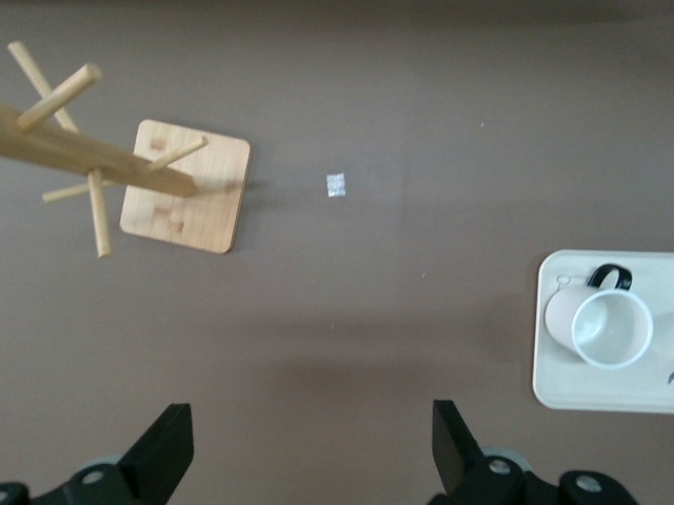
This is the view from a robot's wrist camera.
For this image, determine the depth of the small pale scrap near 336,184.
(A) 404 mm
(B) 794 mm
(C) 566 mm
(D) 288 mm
C
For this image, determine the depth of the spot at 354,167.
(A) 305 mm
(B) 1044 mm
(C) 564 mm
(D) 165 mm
C
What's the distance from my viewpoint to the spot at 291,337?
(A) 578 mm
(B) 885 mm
A
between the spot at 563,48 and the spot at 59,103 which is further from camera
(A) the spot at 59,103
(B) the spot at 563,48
B
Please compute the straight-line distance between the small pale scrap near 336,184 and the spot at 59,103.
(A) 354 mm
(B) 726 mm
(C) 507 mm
A
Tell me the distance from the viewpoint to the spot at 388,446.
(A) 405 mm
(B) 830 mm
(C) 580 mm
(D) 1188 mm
C
